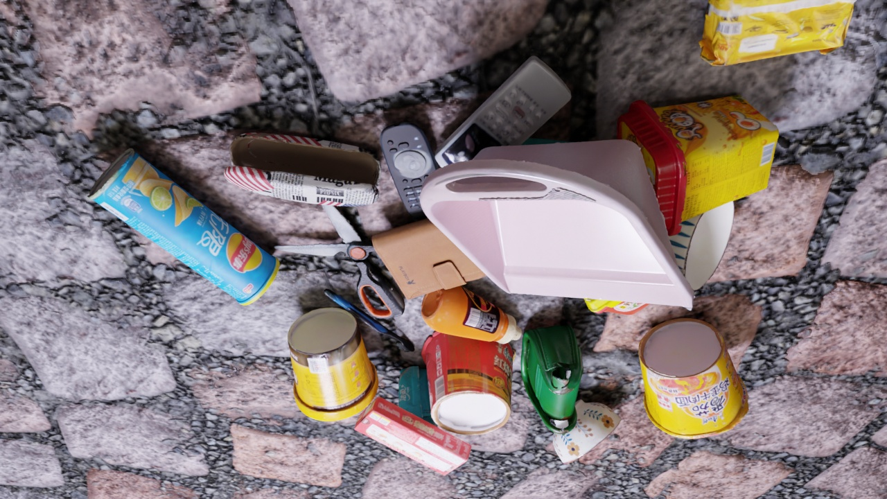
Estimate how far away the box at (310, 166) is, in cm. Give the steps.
Opposite edges: (225, 168), (378, 192)
Physical size across the view: about 16.4 cm
Apparent size = sqrt((378 - 225)^2 + (192 - 168)^2) = 155 px
Focal length: about 640 px
Distance from the camera = focal length * physical size / apparent size = 640 * 16.4 / 155 = 67.7 cm
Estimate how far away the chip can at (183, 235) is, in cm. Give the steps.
Opposite edges: (104, 171), (265, 291)
Physical size across the view: about 23.1 cm
Apparent size = sqrt((265 - 104)^2 + (291 - 171)^2) = 201 px
Distance from the camera = focal length * physical size / apparent size = 640 * 23.1 / 201 = 73.6 cm
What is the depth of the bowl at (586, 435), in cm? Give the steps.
Opposite edges: (555, 451), (608, 407)
Physical size across the view: about 10.9 cm
Apparent size = sqrt((608 - 555)^2 + (451 - 407)^2) = 69 px
Distance from the camera = focal length * physical size / apparent size = 640 * 10.9 / 69 = 101.1 cm
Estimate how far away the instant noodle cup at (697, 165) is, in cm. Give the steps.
Opposite edges: (654, 190), (776, 126)
Physical size across the view: about 13.8 cm
Apparent size = sqrt((776 - 654)^2 + (190 - 126)^2) = 138 px
Distance from the camera = focal length * physical size / apparent size = 640 * 13.8 / 138 = 64.0 cm
